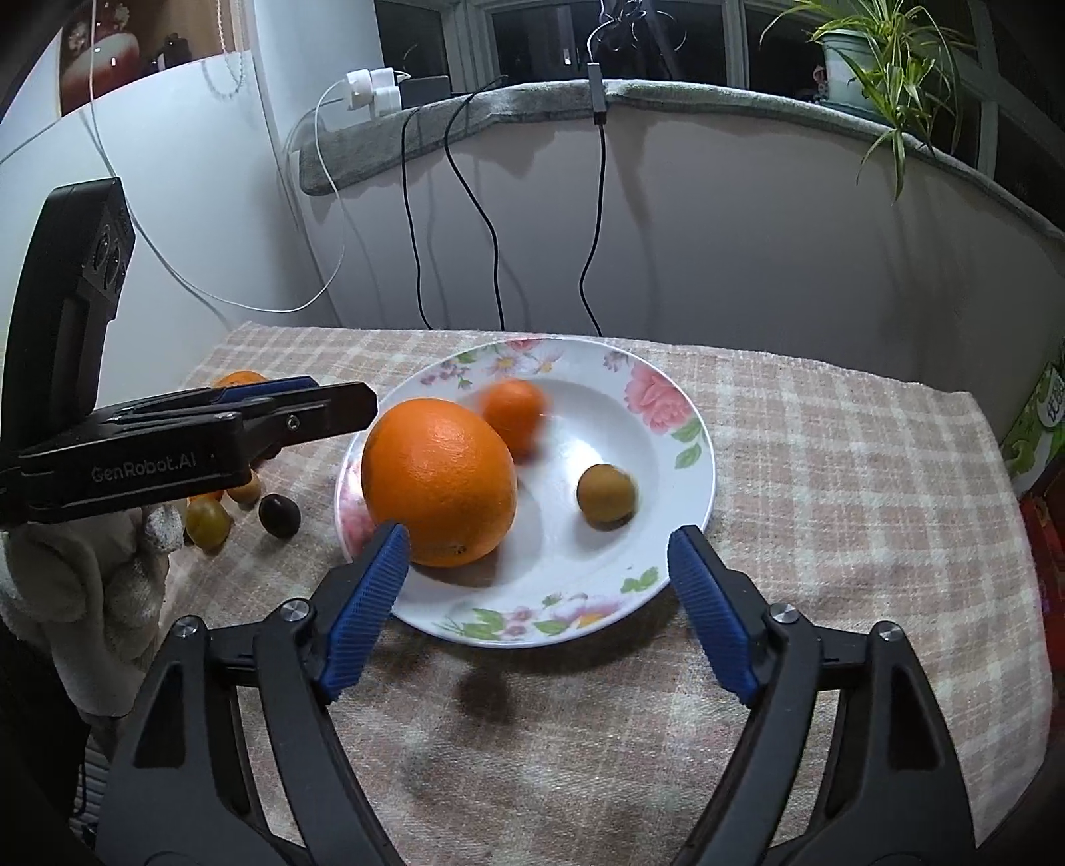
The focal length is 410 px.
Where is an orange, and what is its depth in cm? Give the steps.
Location: (516, 407)
Edge pixels: (497, 383), (536, 435)
Size in the image = √((536 - 497)² + (435 - 383)²) = 65 px
Physical size ≈ 3.2 cm
Depth = focal length · physical size / size in the image = 410 · 3.2 / 65 = 20.2 cm
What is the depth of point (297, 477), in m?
0.235
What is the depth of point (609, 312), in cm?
48.2
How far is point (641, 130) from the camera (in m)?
0.318
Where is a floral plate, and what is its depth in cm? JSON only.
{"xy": [560, 578], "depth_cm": 15.8}
